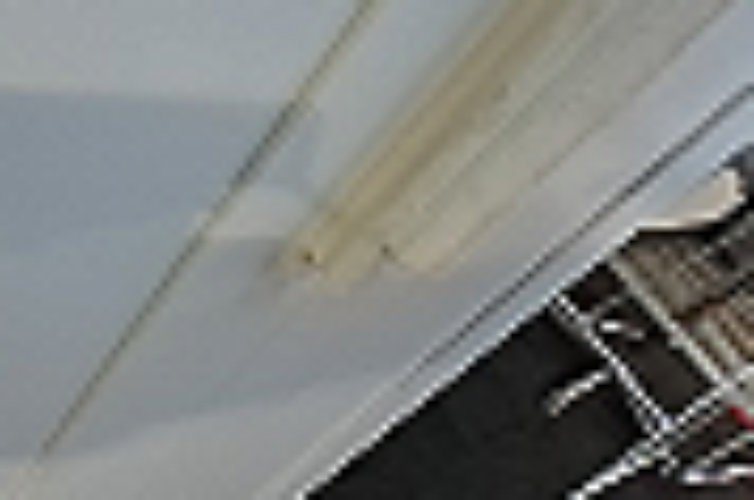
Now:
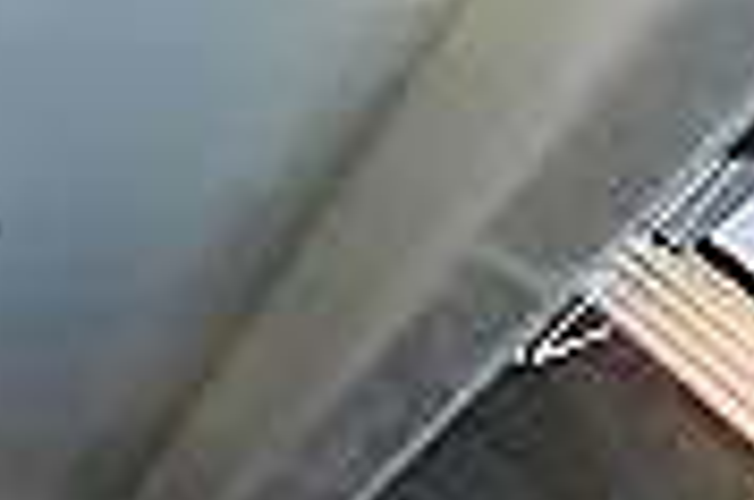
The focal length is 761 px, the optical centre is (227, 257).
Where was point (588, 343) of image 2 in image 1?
[748, 477]
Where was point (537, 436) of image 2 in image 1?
out of view
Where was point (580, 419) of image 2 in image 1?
out of view
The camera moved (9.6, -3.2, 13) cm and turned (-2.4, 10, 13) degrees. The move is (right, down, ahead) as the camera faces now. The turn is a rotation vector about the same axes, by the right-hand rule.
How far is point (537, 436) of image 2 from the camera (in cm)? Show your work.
Match in image 1: out of view, so can't triangulate
Depth ≈ 188.3 cm
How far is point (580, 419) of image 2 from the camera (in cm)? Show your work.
Match in image 1: out of view, so can't triangulate
Depth ≈ 202.6 cm
